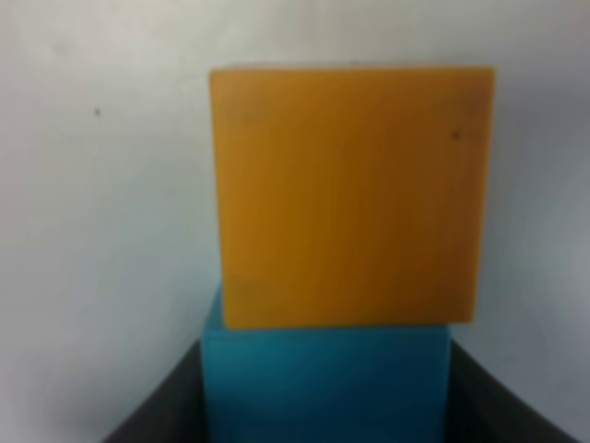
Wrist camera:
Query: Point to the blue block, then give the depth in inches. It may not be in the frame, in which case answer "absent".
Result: (328, 382), 3.9 inches
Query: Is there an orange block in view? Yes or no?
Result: Yes
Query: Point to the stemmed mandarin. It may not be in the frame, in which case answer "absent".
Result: absent
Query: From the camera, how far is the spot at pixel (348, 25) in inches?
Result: 4.1 inches
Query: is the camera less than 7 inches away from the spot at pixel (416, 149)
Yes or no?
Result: Yes
